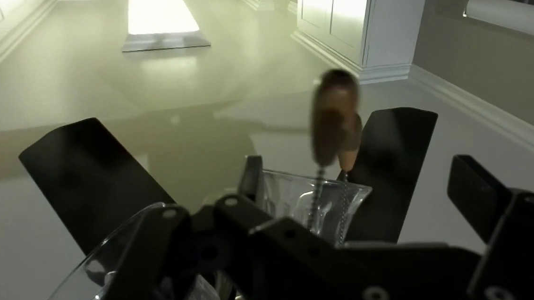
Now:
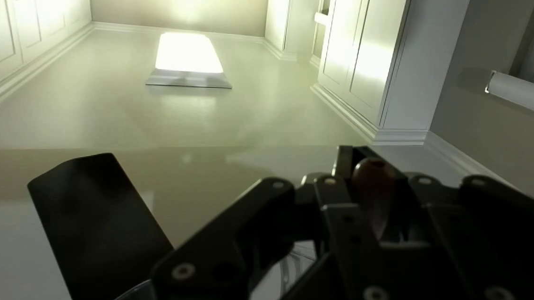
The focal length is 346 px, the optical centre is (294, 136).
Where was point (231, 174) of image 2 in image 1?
[221, 129]
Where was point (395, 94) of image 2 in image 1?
[375, 30]
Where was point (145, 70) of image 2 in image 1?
[119, 37]
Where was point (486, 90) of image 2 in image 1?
[464, 14]
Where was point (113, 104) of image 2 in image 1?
[92, 75]
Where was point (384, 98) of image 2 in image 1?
[364, 36]
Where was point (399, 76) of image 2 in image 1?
[377, 11]
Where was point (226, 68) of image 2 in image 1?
[202, 25]
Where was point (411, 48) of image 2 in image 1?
out of view
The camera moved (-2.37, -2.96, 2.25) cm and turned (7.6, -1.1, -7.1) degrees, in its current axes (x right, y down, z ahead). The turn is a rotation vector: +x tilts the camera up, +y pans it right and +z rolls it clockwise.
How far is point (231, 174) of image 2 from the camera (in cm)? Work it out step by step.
In image 1: (221, 129)
Lens distortion: small
With the camera's turn undone = (221, 129) rotated by (-7.6, 1.1, 7.1) degrees = (226, 166)
Parallax in y = 166 − 174 = -8 px, too small to triangulate
Depth by eye ≈ 134.2 cm
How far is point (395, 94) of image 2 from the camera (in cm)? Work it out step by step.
In image 1: (375, 30)
Lens distortion: small
With the camera's turn undone = (375, 30) rotated by (-7.6, 1.1, 7.1) degrees = (389, 89)
Parallax in x = 389 − 395 = -6 px, too small to triangulate
Depth by eye ≈ 177.7 cm
